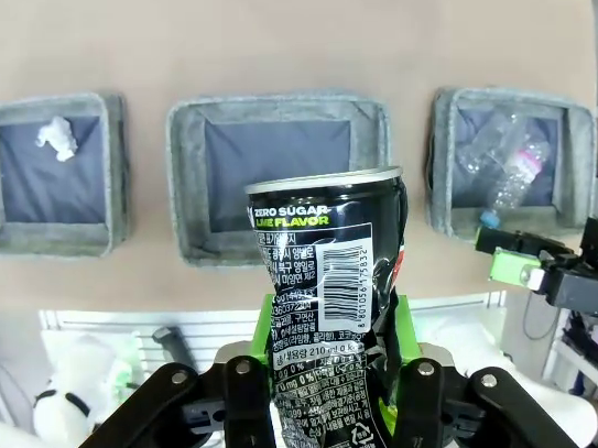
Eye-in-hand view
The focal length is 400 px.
Which one is more distant from the lens: the crushed black can at pixel (327, 314) or pixel (151, 198)? Answer in JSON.

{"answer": "pixel (151, 198)"}

Which one is more distant from the lens: pixel (154, 353) or pixel (145, 181)? Answer in JSON.

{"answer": "pixel (154, 353)"}

In this picture, how far from the camera is pixel (205, 275)? [cm] Answer in JSON.

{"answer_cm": 60.6}

Quick check: how far is the crushed black can at pixel (327, 314) from pixel (145, 181)? [cm] Answer in JSON.

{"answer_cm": 50.5}

Give the depth of pixel (419, 279) relative to the camera. [cm] Answer in JSON.

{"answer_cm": 63.9}

distance camera pixel (10, 157)
[cm] Answer in JSON.

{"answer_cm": 52.3}

What's the depth to pixel (13, 216)? [cm] Answer in JSON.

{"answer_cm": 54.8}

